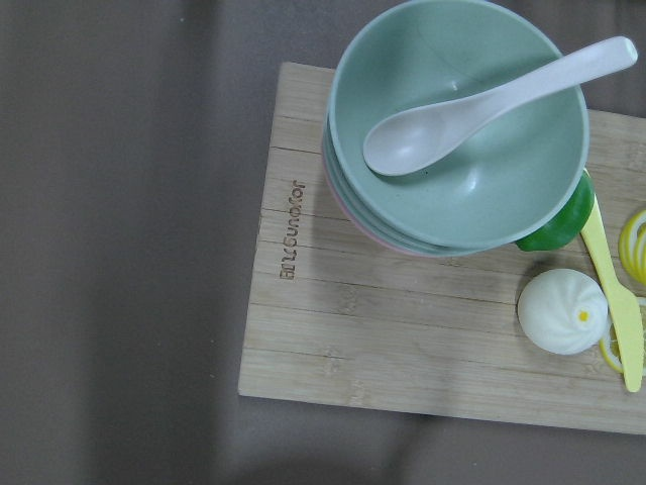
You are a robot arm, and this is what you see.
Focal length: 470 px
Input: Is it the case that the point at <458, 105> lies farther from the camera than the point at <257, 356>? Answer in JSON.
Output: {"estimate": false}
Input: what depth is the point at <56, 467> at
Answer in cm. Answer in JSON.
Output: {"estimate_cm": 32.2}
Input: Please tell me the depth of the point at <382, 318> as seen from the camera. Answer in cm. Answer in JSON.
Output: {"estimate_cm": 33.6}
Input: Depth estimate for the point at <238, 358>, please. Answer in cm. Answer in JSON.
Output: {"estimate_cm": 33.4}
Input: Work out how far the point at <399, 388> is from the camera's viewpoint. Answer in cm. Answer in JSON.
Output: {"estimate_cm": 33.6}
Input: Let me know the depth of the point at <18, 240>. Answer in cm. Answer in JSON.
Output: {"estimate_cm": 32.6}
